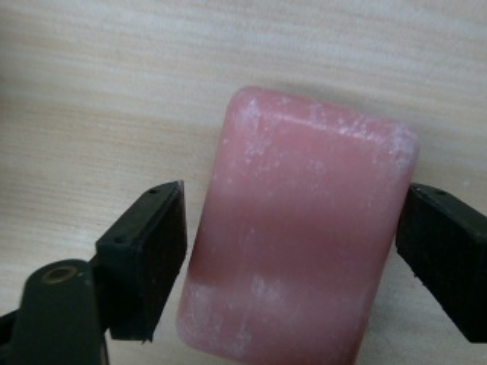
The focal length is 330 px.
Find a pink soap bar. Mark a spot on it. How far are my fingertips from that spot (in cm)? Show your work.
Where the fingertips would meet: at (288, 201), depth ≈ 11.2 cm
Pink soap bar: at (315, 161), depth ≈ 7.8 cm
Ahead = object depth − fingertip depth = 7.8 − 11.2 = -3.4 cm
Right of the fingertips ≈ 0.4 cm
Down from the fingertips ≈ -1.1 cm
Distance = √(ahead² + right² + down²) = √((-3.4)² + 0.4² + (-1.1)²) = 3.6 cm
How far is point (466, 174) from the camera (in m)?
0.110
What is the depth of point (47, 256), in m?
0.126
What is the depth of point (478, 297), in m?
0.066
